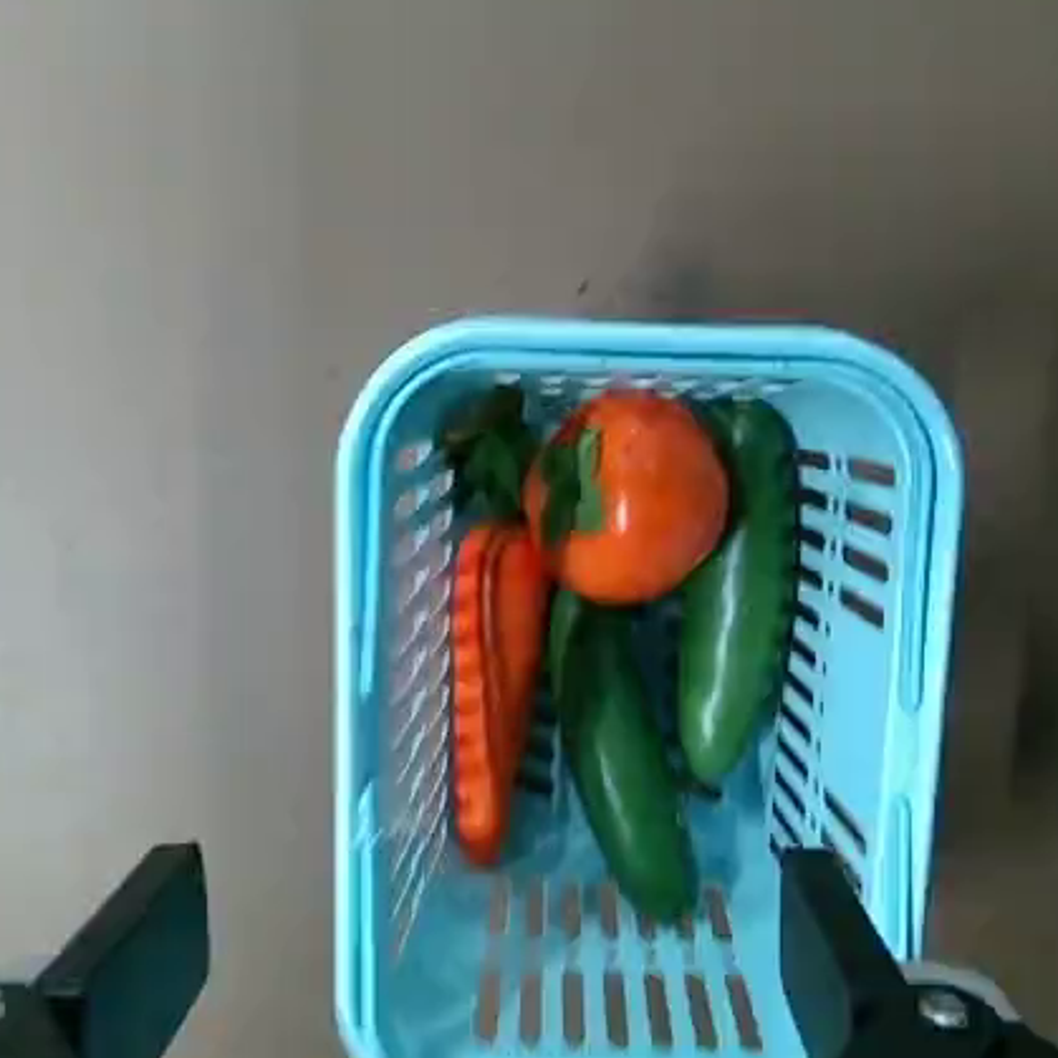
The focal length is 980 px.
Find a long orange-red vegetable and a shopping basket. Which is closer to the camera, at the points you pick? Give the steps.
Long orange-red vegetable: at (493, 662), depth: about 42.8 cm
Shopping basket: at (905, 662), depth: about 32.7 cm
Depths: 32.7 < 42.8
Closer: shopping basket
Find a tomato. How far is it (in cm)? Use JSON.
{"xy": [632, 496], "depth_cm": 37.6}
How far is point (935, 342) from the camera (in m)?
0.449
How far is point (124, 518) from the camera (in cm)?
46.1
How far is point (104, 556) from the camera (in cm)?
46.4
